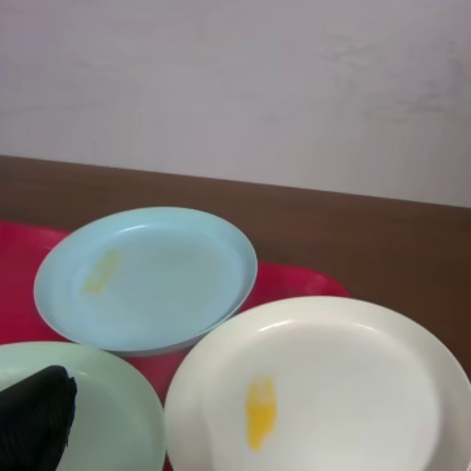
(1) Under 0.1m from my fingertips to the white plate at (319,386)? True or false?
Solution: False.
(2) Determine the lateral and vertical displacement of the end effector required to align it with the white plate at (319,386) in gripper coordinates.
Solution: Right by 0.030m and down by 0.141m.
